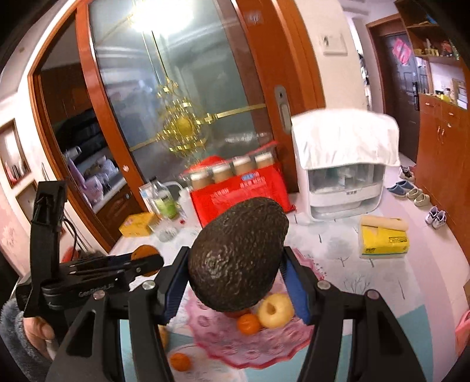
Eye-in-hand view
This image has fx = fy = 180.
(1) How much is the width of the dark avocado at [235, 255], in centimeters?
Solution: I'd estimate 5.2 centimeters.
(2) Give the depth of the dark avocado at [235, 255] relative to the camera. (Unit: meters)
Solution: Around 0.090 meters.
